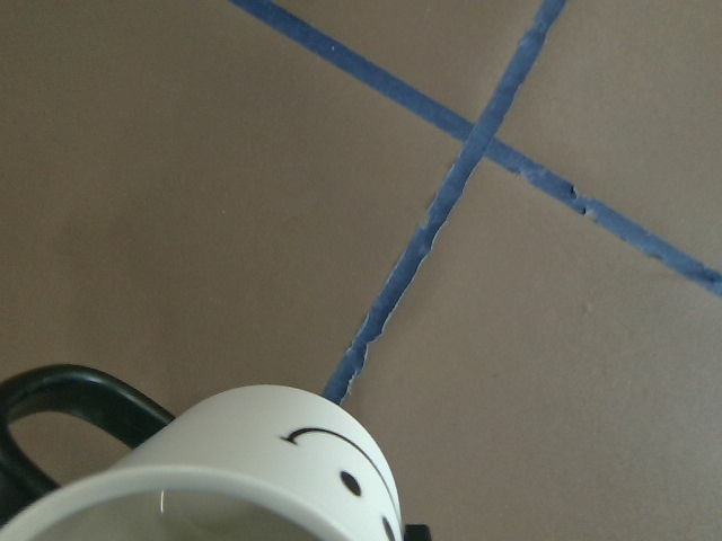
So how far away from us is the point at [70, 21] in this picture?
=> Maybe 8.4 inches.
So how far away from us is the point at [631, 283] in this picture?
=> Maybe 9.3 inches.
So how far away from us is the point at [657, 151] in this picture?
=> Maybe 9.3 inches.
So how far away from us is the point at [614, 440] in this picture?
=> Maybe 9.2 inches.
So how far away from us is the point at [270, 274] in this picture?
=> Maybe 8.6 inches.
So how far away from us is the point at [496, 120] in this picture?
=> Maybe 9.1 inches.
